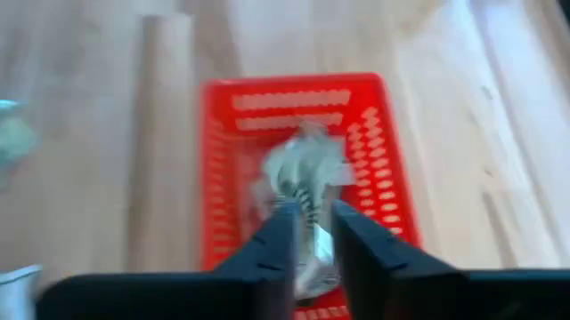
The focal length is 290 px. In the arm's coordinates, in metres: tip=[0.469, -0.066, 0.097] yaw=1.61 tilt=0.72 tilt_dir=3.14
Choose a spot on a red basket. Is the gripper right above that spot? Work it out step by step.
Red basket: pixel (256, 110)
Spot straight below the gripper: (298, 237)
Gap right in the image: about -0.031 m
Gap up in the image: about 0.080 m
Image right, in the arm's axes = (cos(yaw), sin(yaw)) = (cos(1.61), sin(1.61)) = (-0.039, 0.999)
Image up, in the arm's axes = (-sin(yaw), cos(yaw)) = (-0.999, -0.039)
Move = gap right * image right + gap up * image up = -0.031 * (-0.039, 0.999) + 0.080 * (-0.999, -0.039) = (-0.079, -0.034) m
Goal = tip + move = (0.469, -0.066) + (-0.079, -0.034) = (0.390, -0.100) m
Length of the move = sqrt((-0.079)^2 + (-0.034)^2) = 0.086 m
Lined up (within 0.02 m)? 0.086 >= 0.02, so no
